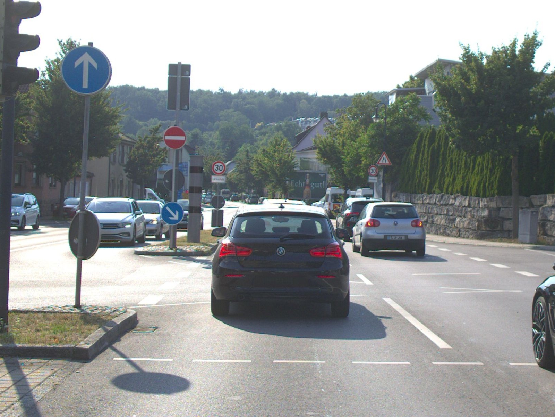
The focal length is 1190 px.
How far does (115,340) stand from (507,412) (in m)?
4.62

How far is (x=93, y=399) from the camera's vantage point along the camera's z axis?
8864mm

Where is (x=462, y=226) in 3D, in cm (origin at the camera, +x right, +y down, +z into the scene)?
(795, 77, 5098)

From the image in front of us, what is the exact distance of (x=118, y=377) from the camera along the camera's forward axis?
9790 mm

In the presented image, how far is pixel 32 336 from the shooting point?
38.1ft

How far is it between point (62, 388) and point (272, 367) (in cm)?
218

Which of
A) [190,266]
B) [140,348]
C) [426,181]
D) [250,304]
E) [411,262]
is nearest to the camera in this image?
[140,348]

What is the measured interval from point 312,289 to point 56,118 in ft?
201

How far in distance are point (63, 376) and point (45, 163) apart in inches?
2797

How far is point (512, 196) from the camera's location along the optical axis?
46591mm

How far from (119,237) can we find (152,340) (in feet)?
76.7

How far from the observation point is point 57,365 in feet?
34.5

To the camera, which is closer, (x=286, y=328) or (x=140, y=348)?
(x=140, y=348)

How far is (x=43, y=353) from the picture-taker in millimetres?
10784

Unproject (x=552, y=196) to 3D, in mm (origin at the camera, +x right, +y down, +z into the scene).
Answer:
(10478, -455, 45272)

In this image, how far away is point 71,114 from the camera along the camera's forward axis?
2864 inches

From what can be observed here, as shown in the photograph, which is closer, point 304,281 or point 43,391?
point 43,391

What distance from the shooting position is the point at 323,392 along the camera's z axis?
9.34 metres

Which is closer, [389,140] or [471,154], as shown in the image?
[471,154]

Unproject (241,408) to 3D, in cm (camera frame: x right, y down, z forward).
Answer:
(-26, 141, 849)

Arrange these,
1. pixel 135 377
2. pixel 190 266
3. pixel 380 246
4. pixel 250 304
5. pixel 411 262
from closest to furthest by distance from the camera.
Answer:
pixel 135 377
pixel 250 304
pixel 190 266
pixel 411 262
pixel 380 246

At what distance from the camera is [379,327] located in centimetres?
1414

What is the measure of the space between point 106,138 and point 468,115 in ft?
115
